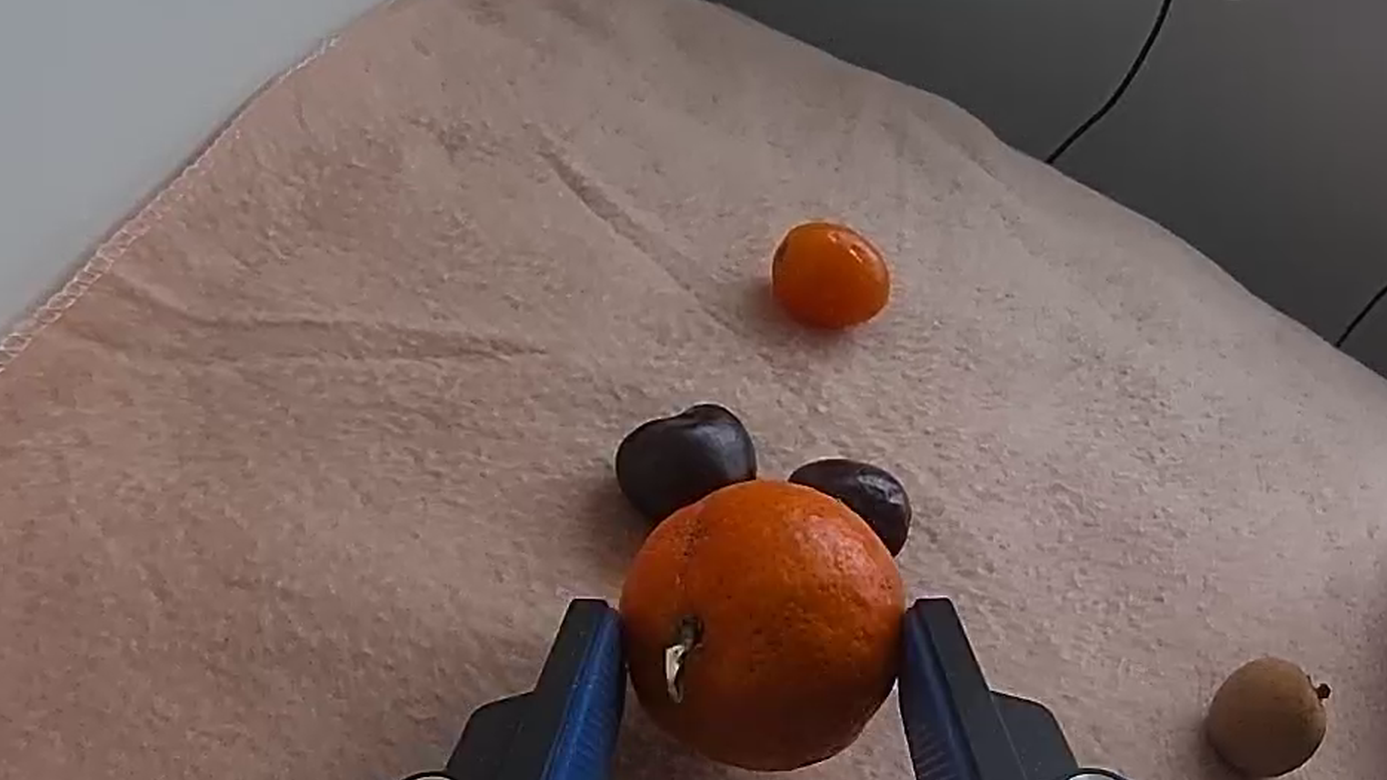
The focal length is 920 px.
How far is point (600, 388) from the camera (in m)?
0.179
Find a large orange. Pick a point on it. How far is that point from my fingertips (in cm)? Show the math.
Where the fingertips would meet: at (760, 627), depth: about 13.1 cm
Large orange: at (759, 598), depth: about 11.3 cm
Ahead = object depth - fingertip depth = 11.3 - 13.1 = -1.8 cm
Right of the fingertips: about 0.0 cm
Down from the fingertips: about -0.8 cm
Straight-line distance = sqrt(ahead^2 + right^2 + down^2) = sqrt((-1.8)^2 + 0.0^2 + (-0.8)^2) = 2.0 cm
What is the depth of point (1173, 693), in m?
0.186
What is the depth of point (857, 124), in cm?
29.8
